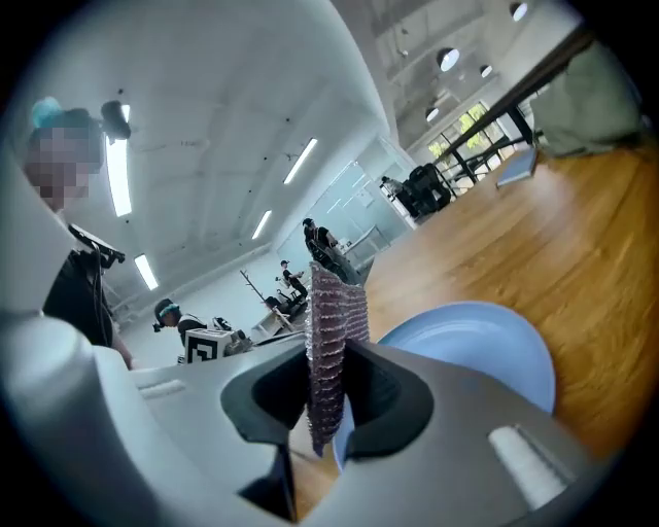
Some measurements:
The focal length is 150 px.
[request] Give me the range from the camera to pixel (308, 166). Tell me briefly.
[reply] Depth: 362 centimetres.
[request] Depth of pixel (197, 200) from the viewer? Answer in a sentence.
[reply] It's about 264 centimetres away.
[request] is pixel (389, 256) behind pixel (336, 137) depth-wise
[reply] no
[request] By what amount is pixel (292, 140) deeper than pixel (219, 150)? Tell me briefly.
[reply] 90 centimetres.
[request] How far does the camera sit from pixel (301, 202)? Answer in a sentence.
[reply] It's 418 centimetres away.
